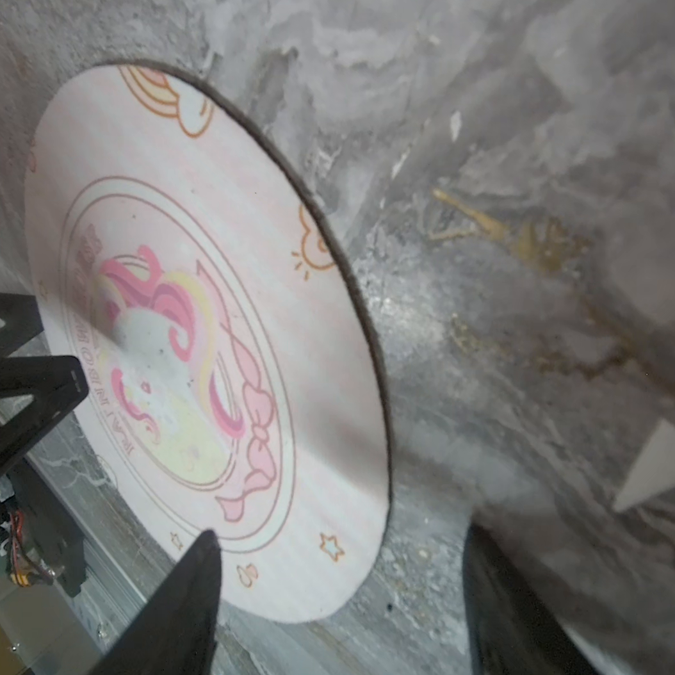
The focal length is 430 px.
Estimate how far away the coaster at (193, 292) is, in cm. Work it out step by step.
True size ≈ 16.9 cm
Opposite edges: (102, 67), (315, 619)
Size in pixels = sqrt((315 - 102)^2 + (619 - 67)^2) = 592 px
Distance = focal length * true size / size in pixels = 430 * 16.9 / 592 = 12.3 cm
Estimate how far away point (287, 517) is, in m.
0.133
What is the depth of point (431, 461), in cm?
9.6
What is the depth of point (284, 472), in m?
0.127
